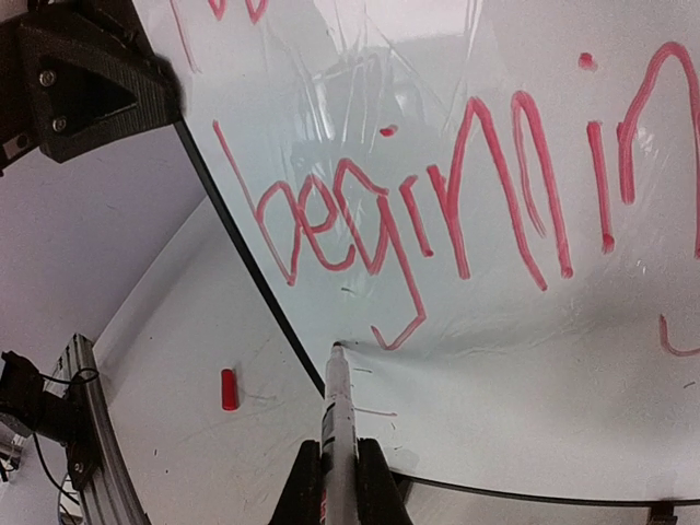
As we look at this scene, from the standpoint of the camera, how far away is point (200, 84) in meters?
0.101

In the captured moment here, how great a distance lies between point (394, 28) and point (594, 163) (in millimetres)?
53

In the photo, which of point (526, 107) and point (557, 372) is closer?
point (526, 107)

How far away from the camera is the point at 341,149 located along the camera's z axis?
0.310 ft

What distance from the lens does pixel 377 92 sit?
0.267ft

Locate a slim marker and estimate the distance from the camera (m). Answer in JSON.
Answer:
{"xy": [336, 407], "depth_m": 0.108}

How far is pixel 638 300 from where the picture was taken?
0.258 feet

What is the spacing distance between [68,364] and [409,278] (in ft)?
2.194

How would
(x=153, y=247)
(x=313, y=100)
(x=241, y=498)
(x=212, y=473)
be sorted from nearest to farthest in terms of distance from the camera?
1. (x=313, y=100)
2. (x=241, y=498)
3. (x=212, y=473)
4. (x=153, y=247)

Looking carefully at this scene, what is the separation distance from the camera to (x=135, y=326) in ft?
1.650

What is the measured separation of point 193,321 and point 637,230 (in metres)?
0.443

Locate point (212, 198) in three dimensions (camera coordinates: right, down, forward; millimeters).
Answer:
(-46, -23, 128)

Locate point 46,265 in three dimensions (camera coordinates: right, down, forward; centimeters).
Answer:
(-48.4, 0.3, 48.7)

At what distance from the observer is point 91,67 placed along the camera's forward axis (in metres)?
0.099

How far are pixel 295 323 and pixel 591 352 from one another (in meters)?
0.108

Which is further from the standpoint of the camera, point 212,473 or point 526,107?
point 212,473

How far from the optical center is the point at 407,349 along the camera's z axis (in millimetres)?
128

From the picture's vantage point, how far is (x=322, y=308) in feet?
0.445
